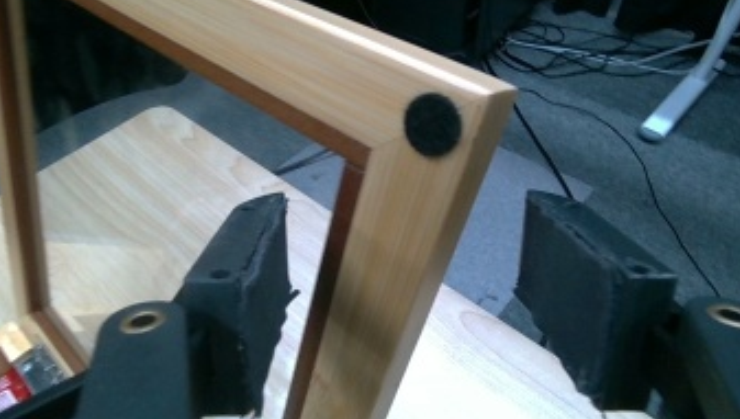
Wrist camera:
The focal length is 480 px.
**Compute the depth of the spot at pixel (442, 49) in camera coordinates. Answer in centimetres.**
It's 151.9 cm away.

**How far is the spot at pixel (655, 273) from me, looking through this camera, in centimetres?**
Around 6.9 cm.

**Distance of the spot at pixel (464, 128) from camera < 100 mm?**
yes

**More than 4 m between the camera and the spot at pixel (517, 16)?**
no

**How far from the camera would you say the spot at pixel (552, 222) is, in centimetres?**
That's 8.9 cm.

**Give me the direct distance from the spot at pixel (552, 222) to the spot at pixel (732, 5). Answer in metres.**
It comes to 1.730 m.

